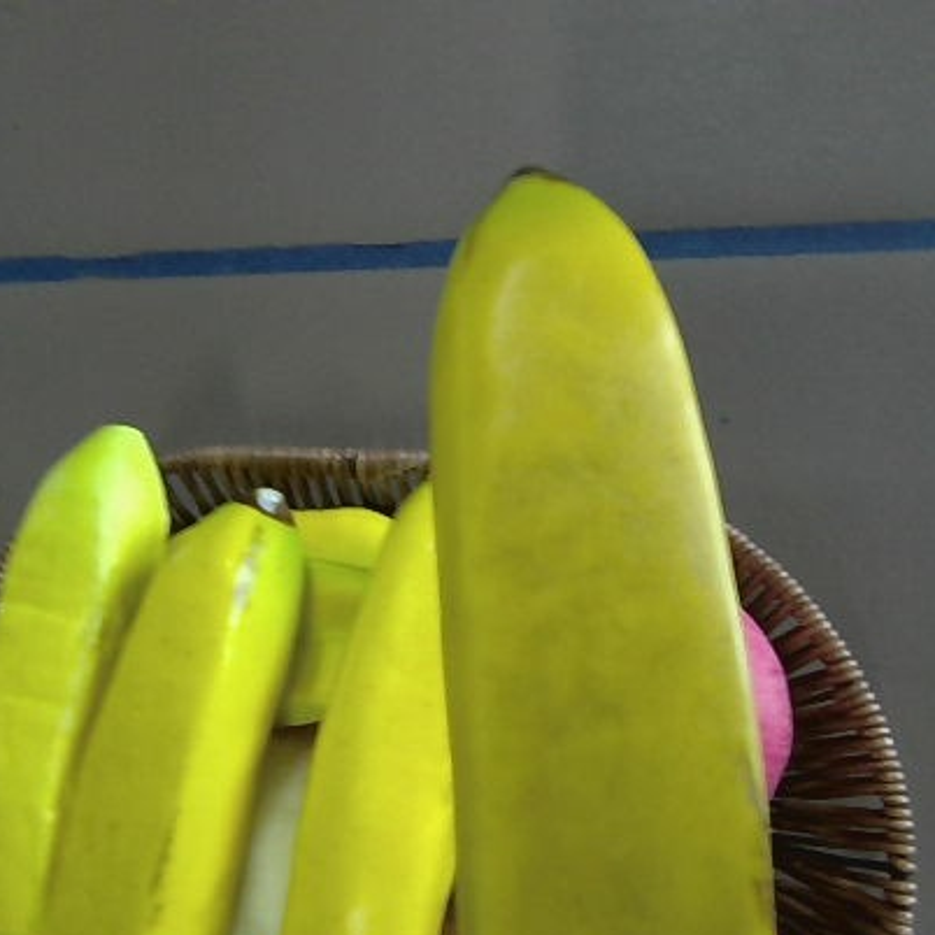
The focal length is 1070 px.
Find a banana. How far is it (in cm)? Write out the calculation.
Position in the image: (612, 894)
Opposite edges: (445, 655), (740, 639)
Apparent size = sqrt((740 - 445)^2 + (655 - 639)^2) = 295 px
Physical size ≈ 3.0 cm
Depth = focal length * physical size / apparent size = 1070 * 3.0 / 295 = 10.9 cm
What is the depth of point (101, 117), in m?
0.411
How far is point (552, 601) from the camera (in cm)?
10.7
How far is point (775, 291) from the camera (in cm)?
35.5
